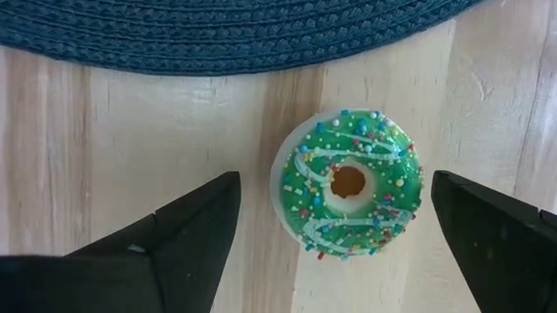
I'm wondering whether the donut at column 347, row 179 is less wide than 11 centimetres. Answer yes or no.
Yes

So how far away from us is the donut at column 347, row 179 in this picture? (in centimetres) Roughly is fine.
11 centimetres

